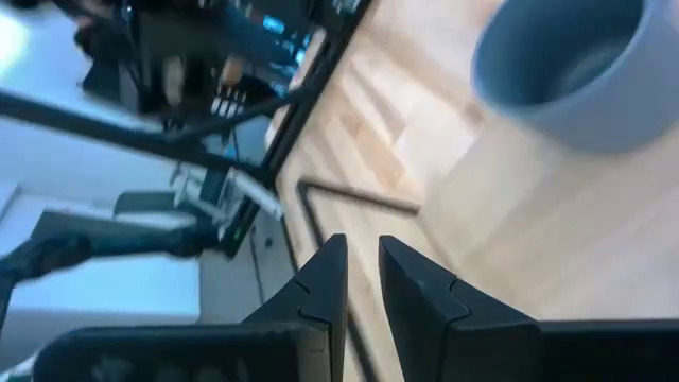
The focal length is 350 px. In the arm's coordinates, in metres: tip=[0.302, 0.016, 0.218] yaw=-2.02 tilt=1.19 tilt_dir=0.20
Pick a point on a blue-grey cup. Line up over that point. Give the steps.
Blue-grey cup: at (576, 69)
Going straight down, the gripper lands at: (619, 302)
Error right in the picture ≈ 0.029 m, after correcting for the viewing angle (in raw pixels, the point is left of the landing spot)
Error up in the picture ≈ 0.149 m
Picture right, in the arm's axes = (cos(yaw), sin(yaw)) = (cos(-2.02), sin(-2.02)) = (-0.434, -0.901)
Picture up, in the arm's axes = (-sin(yaw), cos(yaw)) = (0.901, -0.434)
Move = error right × picture right + error up × picture up = 0.029 × (-0.434, -0.901) + 0.149 × (0.901, -0.434) = (0.122, -0.091) m
Goal = tip + move = (0.302, 0.016) + (0.122, -0.091) = (0.424, -0.075) m
Distance to move = √(0.122² + (-0.091)²) = 0.152 m
Already lined up (within 0.02 m)? 0.152 ≥ 0.02, so no
